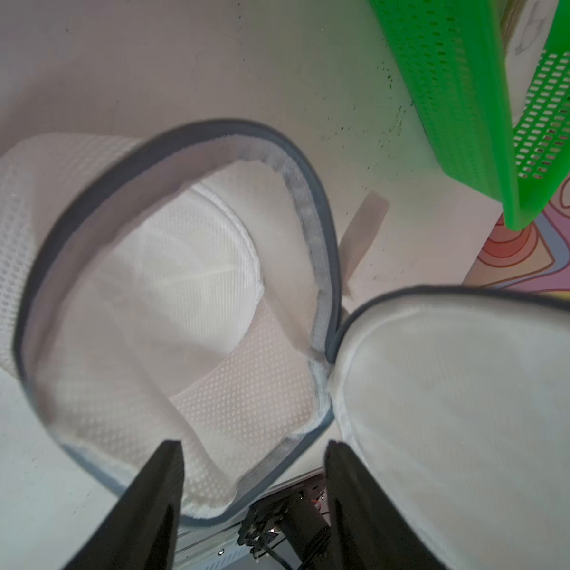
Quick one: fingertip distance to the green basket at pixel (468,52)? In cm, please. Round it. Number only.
22
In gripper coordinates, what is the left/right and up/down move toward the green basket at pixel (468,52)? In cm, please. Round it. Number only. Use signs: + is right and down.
(12, -11)
